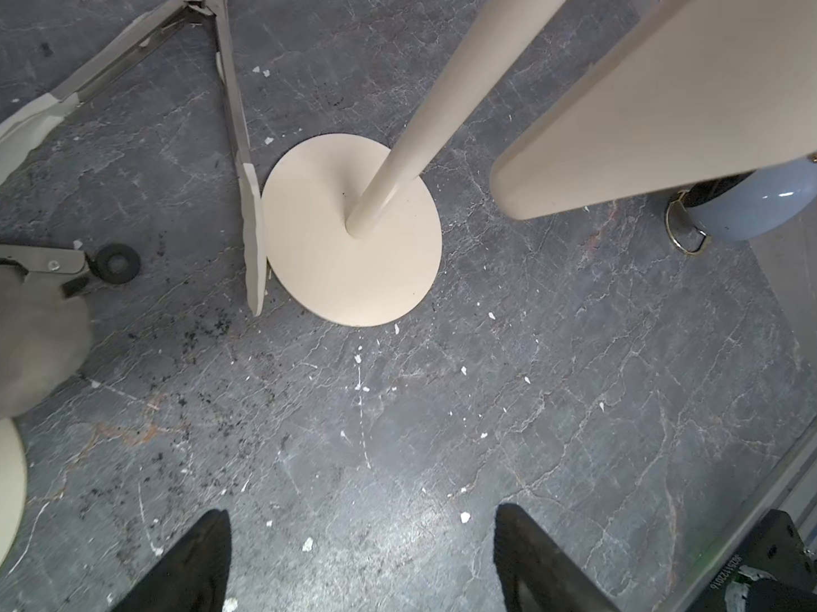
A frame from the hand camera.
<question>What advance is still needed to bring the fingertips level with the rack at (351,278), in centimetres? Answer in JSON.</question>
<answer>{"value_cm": 18.7}</answer>
